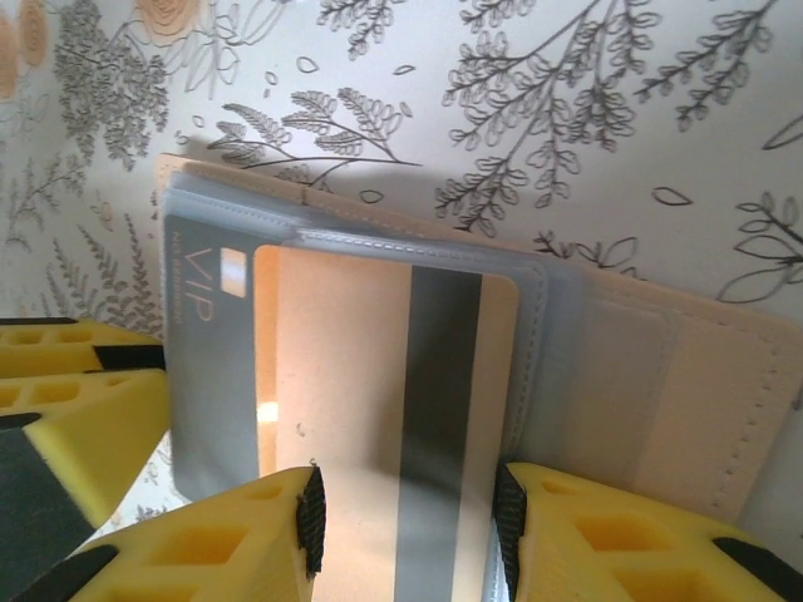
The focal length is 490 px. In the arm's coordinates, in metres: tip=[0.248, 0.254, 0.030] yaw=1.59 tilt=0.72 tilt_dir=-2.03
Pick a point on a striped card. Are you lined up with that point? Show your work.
Striped card: at (375, 375)
Where the gripper would land if it went straight down: (417, 483)
Offset right in the picture ≈ -0.009 m
Offset up in the picture ≈ 0.021 m
Picture right, in the arm's axes = (cos(yaw), sin(yaw)) = (cos(1.59), sin(1.59)) = (-0.019, 1.000)
Picture up, in the arm's axes = (-sin(yaw), cos(yaw)) = (-1.000, -0.019)
Move = offset right × picture right + offset up × picture up = -0.009 × (-0.019, 1.000) + 0.021 × (-1.000, -0.019) = (-0.021, -0.009) m
New position = tip + move = (0.248, 0.254) + (-0.021, -0.009) = (0.227, 0.245) m
Length of the move = √((-0.021)² + (-0.009)²) = 0.023 m
Lined up (within 0.02 m)? 0.023 ≥ 0.02, so no
